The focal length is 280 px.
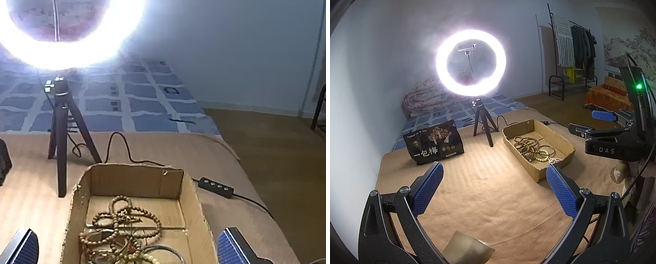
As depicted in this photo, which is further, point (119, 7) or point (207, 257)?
point (119, 7)

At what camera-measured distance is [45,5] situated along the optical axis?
1.086 meters

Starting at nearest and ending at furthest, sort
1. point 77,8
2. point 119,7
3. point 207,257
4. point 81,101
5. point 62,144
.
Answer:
point 207,257
point 119,7
point 62,144
point 81,101
point 77,8

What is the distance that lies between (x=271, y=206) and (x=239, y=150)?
435mm

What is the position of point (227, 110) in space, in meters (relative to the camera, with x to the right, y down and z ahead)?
(0.456, -0.153, 1.952)

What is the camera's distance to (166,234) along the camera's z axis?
0.404m

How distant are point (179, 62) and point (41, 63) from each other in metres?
1.414

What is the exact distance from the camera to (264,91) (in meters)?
1.941

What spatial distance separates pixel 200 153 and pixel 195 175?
0.325 feet

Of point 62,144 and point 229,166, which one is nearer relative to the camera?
point 62,144

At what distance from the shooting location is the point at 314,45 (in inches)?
71.78

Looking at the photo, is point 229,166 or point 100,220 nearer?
point 100,220

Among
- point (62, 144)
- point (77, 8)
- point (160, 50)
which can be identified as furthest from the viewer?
point (160, 50)

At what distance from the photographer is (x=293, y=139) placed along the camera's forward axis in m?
1.642

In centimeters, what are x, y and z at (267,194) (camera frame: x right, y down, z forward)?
(44.0, 25.1, 110.5)

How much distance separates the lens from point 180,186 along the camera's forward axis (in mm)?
474

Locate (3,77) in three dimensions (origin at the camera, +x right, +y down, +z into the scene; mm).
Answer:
(-697, -257, 1098)

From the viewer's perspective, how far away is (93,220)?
401mm

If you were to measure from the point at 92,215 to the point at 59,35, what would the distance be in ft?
0.954

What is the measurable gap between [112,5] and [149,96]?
25.90 inches

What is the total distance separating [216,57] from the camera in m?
1.785

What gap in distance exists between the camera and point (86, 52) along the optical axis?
0.419 m

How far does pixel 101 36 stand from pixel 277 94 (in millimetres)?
1825
